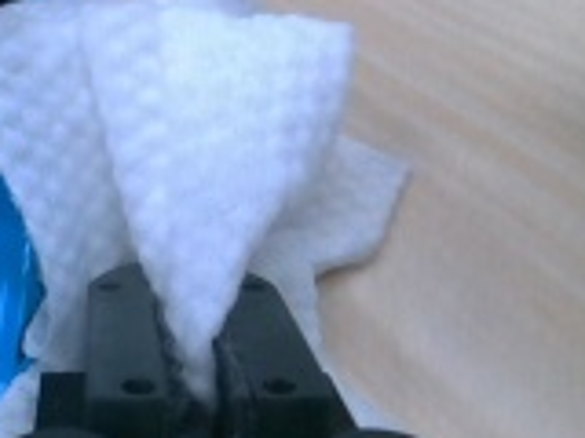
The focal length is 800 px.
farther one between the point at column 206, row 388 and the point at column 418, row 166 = the point at column 418, row 166
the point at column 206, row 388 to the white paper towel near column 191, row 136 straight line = 3.0 cm
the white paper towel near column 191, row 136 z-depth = 9.6 cm
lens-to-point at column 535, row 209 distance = 13.5 cm
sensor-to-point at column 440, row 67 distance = 15.3 cm
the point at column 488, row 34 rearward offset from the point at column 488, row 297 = 3.1 cm
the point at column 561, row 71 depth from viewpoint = 15.1 cm
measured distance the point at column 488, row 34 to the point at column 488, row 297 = 5.5 cm
